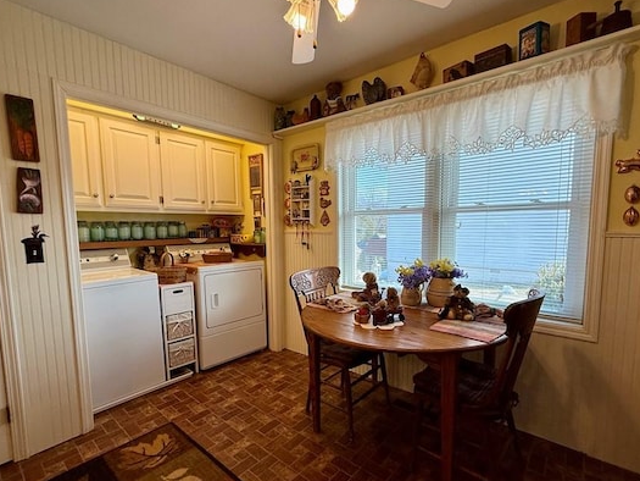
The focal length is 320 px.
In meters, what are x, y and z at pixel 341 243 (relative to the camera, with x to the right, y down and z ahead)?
(0.21, 0.04, 2.95)

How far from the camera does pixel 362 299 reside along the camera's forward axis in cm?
224

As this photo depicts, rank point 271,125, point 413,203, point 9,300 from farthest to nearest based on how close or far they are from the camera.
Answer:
1. point 271,125
2. point 413,203
3. point 9,300

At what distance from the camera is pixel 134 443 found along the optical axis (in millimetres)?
1976

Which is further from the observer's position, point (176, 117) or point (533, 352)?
point (176, 117)

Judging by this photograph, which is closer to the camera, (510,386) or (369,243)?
(510,386)

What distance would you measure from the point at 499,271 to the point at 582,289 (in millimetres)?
453

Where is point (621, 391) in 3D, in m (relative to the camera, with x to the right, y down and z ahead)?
(1.63, 0.82, 1.62)

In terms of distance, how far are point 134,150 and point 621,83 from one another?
11.1ft

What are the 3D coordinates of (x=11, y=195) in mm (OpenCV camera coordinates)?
(-1712, -241, 1867)

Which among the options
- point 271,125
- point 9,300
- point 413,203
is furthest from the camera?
point 271,125

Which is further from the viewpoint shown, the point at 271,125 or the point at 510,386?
the point at 271,125

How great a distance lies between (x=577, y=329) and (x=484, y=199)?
3.12ft

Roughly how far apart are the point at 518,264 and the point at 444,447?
1.23 m

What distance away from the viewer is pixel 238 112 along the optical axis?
2994mm

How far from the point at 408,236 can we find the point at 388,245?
21 centimetres

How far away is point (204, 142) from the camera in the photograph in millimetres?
3383

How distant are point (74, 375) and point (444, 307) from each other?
241 cm

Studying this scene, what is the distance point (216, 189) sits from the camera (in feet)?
11.4

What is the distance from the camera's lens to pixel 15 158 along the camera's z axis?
1.87 m

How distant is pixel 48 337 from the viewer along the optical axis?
1993mm

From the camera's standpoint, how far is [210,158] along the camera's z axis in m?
3.43

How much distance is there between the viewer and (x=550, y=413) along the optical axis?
1.83 m
